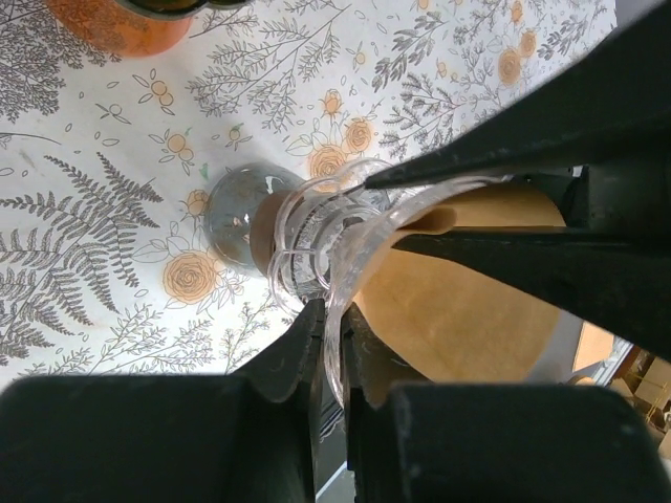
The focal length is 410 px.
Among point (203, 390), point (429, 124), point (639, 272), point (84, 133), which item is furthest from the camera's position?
point (429, 124)

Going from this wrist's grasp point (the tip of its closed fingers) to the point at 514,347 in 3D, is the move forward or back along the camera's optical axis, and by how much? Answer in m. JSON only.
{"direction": "forward", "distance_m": 0.019}

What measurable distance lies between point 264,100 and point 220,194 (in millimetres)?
80

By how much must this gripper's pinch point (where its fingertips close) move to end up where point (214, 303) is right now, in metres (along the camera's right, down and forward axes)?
(-0.096, 0.019, 0.178)

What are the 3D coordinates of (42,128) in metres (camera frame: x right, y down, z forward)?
(-0.177, -0.076, 0.242)

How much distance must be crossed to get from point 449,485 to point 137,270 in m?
0.297

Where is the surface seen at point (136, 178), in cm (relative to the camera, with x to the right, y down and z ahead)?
(-13.6, -5.2, 27.6)

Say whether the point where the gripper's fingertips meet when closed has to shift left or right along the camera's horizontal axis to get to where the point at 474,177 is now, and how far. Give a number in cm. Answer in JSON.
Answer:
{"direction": "right", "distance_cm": 4.4}

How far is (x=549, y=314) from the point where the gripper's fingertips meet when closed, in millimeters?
90

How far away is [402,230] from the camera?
0.134 metres

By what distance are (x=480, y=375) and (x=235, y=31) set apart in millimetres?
276

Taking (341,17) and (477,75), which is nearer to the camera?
(341,17)

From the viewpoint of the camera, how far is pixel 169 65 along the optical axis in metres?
0.272

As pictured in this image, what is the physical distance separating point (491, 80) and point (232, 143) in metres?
0.302

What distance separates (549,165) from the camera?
10.9cm

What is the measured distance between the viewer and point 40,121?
0.791 feet

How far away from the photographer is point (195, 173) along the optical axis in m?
0.297

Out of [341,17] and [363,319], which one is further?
[341,17]

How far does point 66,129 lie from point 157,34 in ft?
0.274

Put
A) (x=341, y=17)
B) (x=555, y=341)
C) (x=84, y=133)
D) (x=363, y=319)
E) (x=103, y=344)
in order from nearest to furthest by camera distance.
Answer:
(x=363, y=319) < (x=84, y=133) < (x=103, y=344) < (x=341, y=17) < (x=555, y=341)

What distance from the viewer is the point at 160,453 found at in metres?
0.032

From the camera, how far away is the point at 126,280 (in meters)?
0.287

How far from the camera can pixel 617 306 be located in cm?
8.4

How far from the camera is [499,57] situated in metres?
0.443

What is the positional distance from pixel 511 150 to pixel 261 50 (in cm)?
25.7

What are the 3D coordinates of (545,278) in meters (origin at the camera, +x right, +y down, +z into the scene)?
(0.051, 0.006, 0.099)

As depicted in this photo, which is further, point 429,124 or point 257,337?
point 429,124
